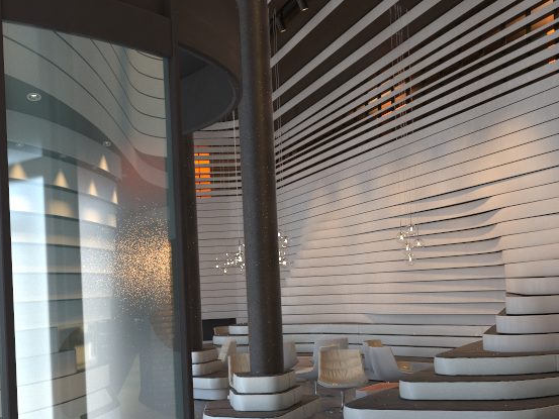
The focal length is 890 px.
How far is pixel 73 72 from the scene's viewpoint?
8.24ft

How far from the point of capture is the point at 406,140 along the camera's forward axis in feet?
46.2

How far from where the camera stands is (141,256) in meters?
2.63

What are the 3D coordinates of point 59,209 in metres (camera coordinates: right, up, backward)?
(-0.60, 0.00, -2.43)

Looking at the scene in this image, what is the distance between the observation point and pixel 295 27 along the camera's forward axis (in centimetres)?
1510

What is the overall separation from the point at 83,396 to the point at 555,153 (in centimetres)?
867

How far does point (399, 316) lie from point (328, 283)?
88.4 inches

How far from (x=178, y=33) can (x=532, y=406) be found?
217 inches

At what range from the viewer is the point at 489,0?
11.7 m

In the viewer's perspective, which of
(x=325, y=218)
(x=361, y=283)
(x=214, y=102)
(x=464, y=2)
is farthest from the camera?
(x=325, y=218)

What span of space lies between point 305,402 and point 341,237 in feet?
23.8

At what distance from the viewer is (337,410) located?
11.4m

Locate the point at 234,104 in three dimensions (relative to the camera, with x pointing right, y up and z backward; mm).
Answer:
(-194, 448, -3869)

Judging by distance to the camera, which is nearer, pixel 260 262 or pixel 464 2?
pixel 260 262

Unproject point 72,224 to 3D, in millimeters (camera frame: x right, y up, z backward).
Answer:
(-566, -43, -2458)

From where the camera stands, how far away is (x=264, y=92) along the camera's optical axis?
9723 millimetres

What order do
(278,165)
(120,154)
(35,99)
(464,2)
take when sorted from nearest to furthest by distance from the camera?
1. (35,99)
2. (120,154)
3. (464,2)
4. (278,165)

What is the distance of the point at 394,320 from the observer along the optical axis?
1507cm

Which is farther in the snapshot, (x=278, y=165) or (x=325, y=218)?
(x=278, y=165)

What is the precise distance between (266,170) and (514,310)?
2.99m

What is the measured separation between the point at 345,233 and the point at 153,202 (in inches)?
555

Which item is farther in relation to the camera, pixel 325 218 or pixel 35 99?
pixel 325 218

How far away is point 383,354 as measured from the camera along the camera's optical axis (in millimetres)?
11898
